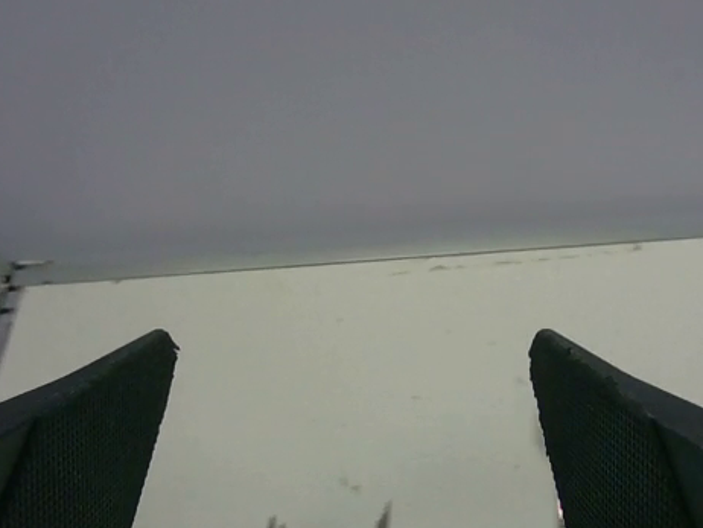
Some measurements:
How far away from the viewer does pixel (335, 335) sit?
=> I'd say 565 mm.
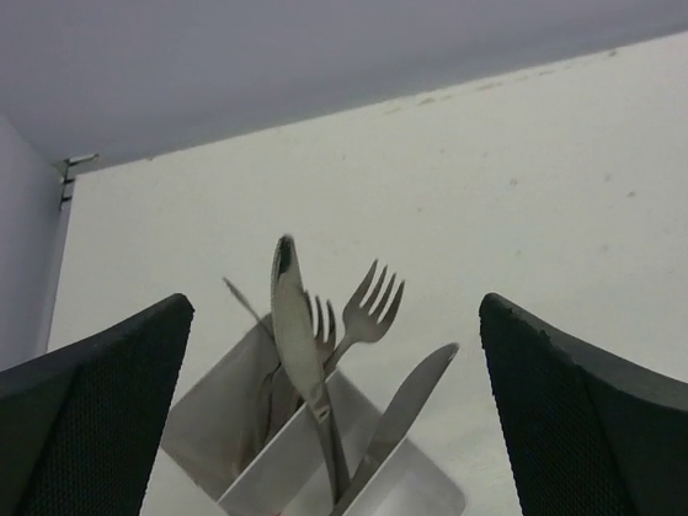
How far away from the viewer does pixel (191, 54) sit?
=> I'd say 516 mm.
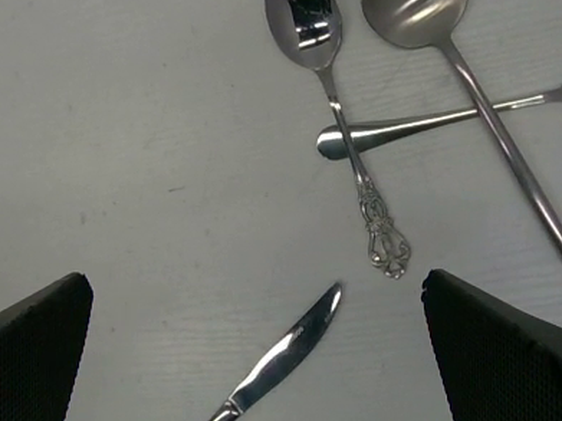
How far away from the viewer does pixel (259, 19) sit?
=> I'd say 293 mm.
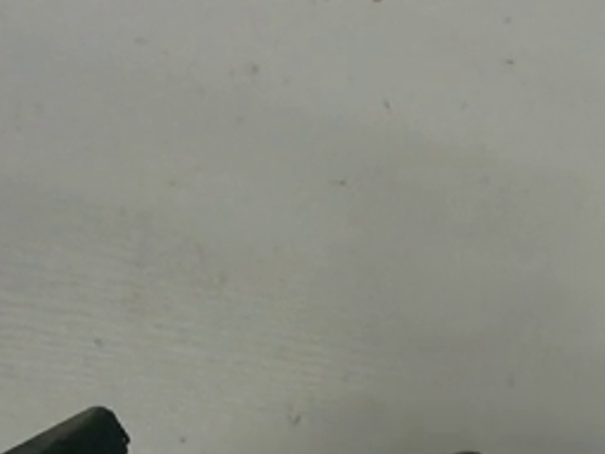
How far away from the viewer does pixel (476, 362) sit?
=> I'd say 383 mm.
